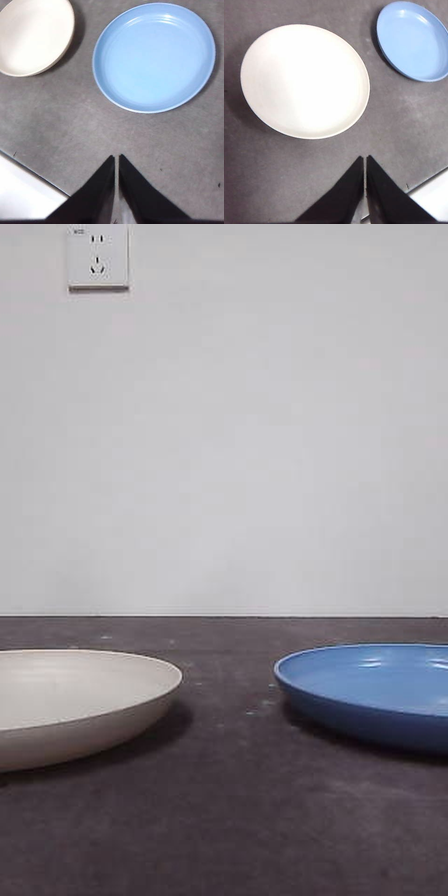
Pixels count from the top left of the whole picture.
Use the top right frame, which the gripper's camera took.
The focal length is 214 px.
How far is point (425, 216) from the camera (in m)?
0.069
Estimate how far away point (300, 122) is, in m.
0.341
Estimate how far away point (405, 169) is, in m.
0.389
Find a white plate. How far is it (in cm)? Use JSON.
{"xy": [304, 81], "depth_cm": 36.9}
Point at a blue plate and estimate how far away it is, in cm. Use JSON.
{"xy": [415, 41], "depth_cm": 50.0}
